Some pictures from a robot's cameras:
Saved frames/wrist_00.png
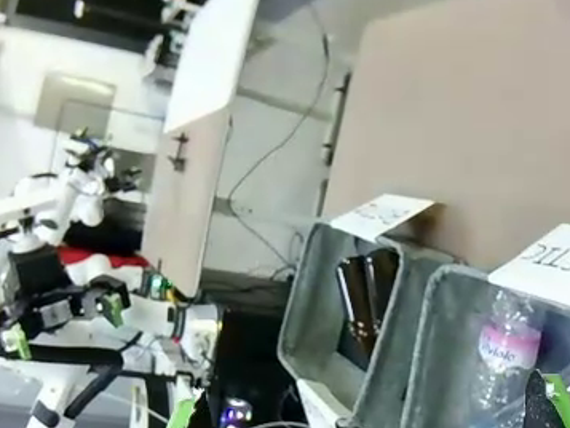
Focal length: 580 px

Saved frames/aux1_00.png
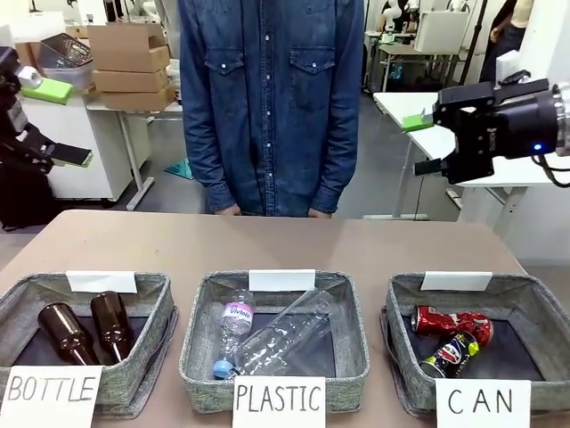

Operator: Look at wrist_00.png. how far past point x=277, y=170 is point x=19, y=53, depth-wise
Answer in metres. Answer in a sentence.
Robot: The gap is 2.88 m.
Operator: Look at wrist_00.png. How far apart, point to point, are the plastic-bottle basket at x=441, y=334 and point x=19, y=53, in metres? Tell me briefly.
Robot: About 6.18 m, straight-line.
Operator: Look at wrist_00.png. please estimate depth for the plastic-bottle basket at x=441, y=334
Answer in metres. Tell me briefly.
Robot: Somewhere near 0.55 m.
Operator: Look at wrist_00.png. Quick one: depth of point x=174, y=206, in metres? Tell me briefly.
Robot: Looks like 2.27 m.
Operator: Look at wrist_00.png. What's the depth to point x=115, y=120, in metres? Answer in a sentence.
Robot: Its depth is about 6.05 m.
